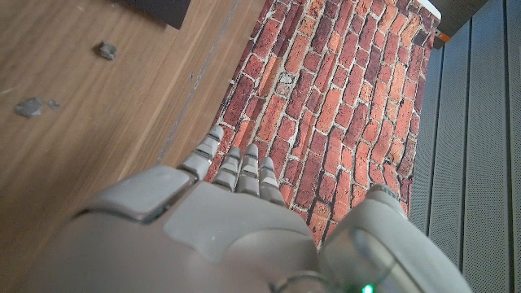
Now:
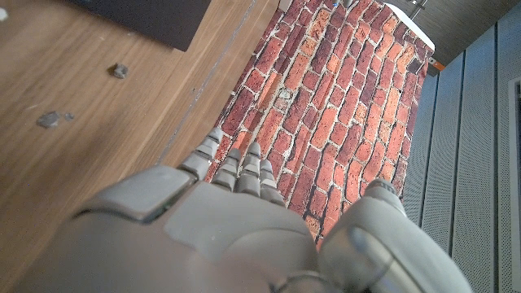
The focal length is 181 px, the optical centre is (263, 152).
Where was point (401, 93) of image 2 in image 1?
[407, 67]
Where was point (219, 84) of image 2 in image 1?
[217, 71]
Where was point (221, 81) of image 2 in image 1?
[218, 68]
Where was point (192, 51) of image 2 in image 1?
[186, 32]
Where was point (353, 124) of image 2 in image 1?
[359, 104]
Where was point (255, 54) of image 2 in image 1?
[252, 39]
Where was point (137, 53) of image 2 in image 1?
[125, 29]
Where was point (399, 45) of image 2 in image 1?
[403, 17]
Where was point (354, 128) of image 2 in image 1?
[360, 108]
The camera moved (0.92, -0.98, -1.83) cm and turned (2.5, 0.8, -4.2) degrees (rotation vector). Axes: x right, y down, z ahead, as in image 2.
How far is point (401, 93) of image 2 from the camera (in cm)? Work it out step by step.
Match in image 1: (407, 67)
Lens distortion: small, but non-square pixels can throw off triangulation
Estimated depth ≈ 90.6 cm
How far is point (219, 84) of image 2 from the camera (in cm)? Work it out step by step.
Match in image 1: (217, 71)
Lens distortion: small, but non-square pixels can throw off triangulation
Estimated depth ≈ 49.3 cm
